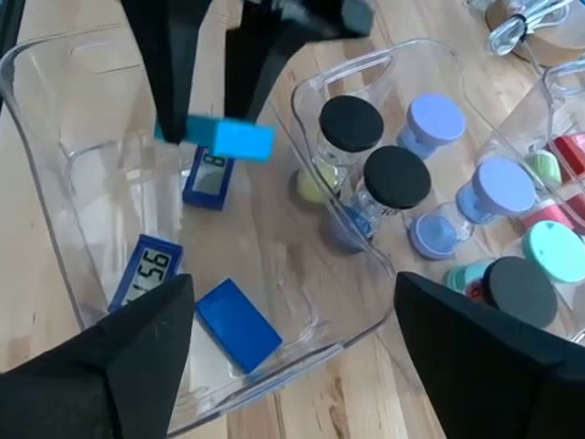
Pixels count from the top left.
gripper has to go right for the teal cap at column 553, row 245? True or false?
True
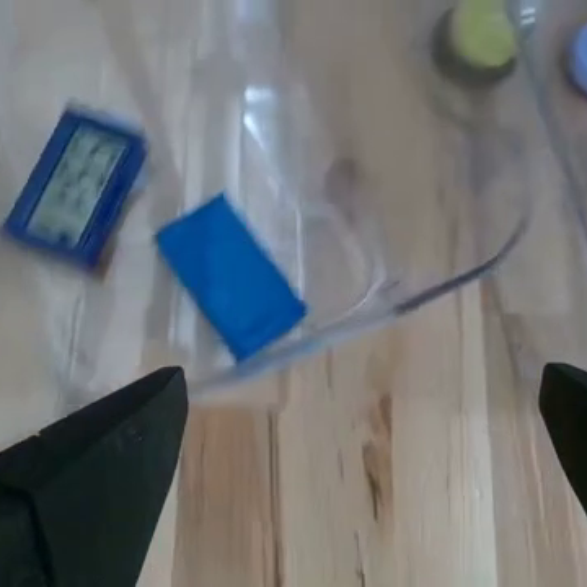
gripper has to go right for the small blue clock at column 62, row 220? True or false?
False
